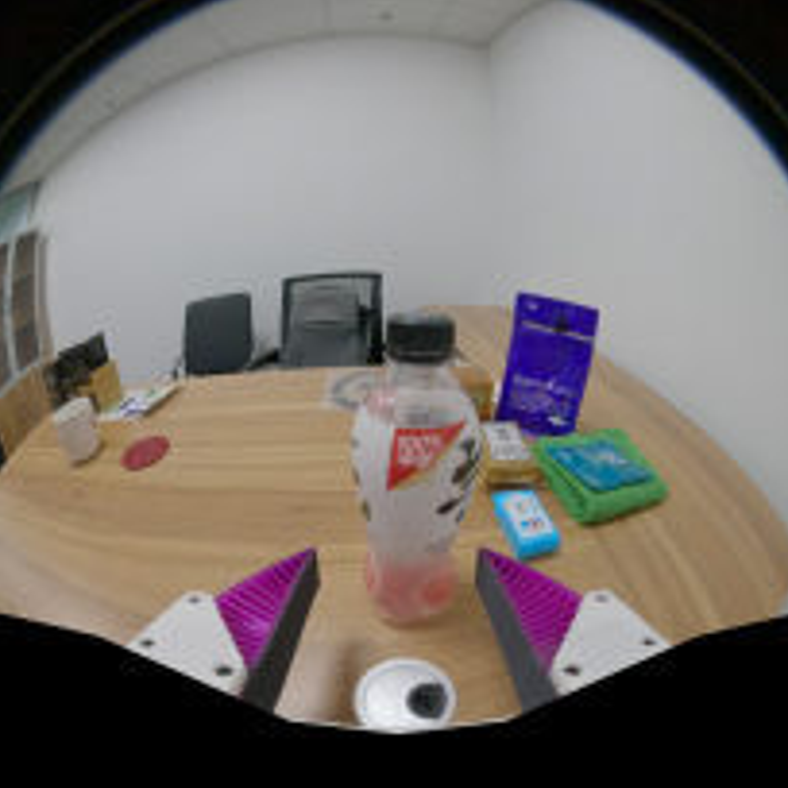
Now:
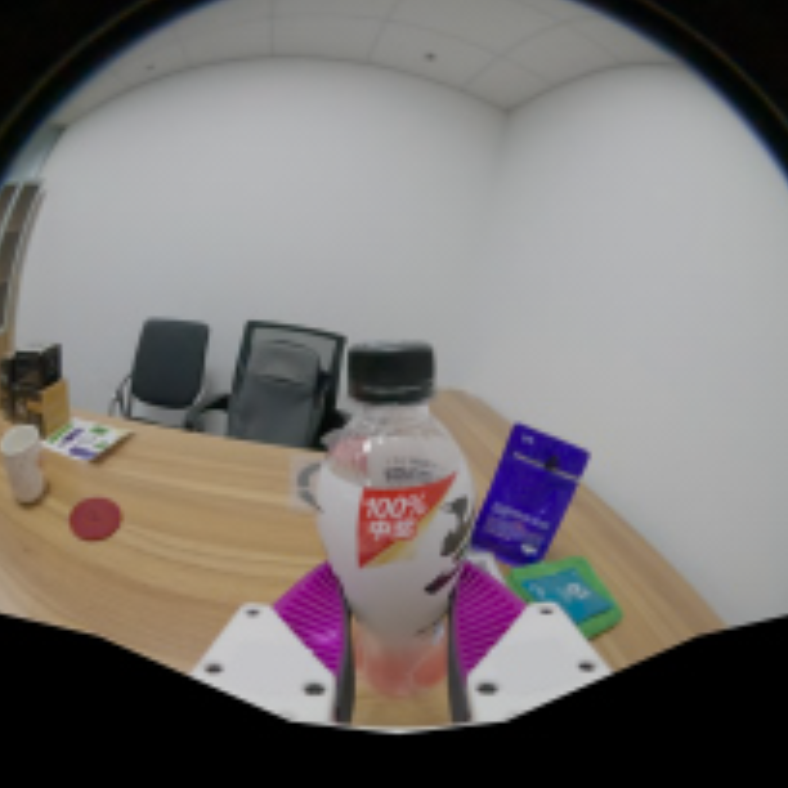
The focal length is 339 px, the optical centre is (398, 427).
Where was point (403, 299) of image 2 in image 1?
[431, 229]
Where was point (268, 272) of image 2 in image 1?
[294, 232]
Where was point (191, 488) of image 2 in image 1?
[233, 412]
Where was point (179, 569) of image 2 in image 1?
[216, 470]
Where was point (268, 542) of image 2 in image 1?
[299, 438]
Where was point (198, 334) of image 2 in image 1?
[241, 303]
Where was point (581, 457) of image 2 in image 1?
[590, 315]
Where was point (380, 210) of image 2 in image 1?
[387, 153]
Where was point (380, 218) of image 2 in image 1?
[389, 160]
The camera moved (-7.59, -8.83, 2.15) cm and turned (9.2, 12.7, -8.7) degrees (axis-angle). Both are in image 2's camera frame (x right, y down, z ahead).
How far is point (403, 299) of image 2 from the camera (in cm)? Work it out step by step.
In image 1: (431, 229)
Lens distortion: too large to triangulate
Depth: about 162.9 cm
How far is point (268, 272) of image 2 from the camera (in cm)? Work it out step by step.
In image 1: (294, 232)
Lens distortion: too large to triangulate
Depth: about 142.9 cm
